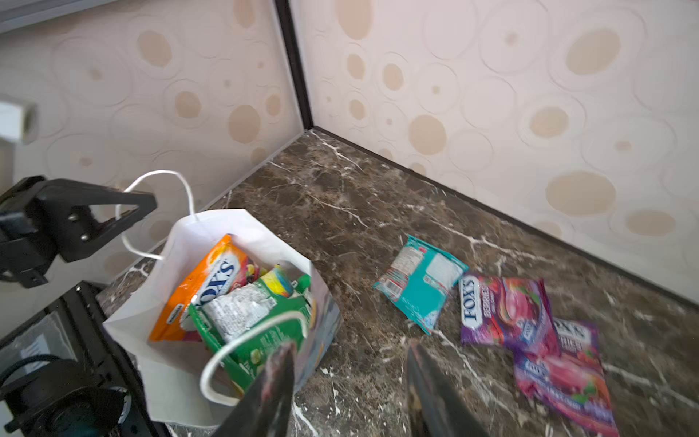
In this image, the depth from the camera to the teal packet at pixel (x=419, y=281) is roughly forty-seven centimetres.
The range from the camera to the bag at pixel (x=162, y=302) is twenty-nine centimetres.
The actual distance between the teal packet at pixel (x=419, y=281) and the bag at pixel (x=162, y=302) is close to forty centimetres.
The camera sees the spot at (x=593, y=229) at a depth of fifty-one centimetres.
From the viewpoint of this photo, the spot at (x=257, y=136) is seventy-seven centimetres away.
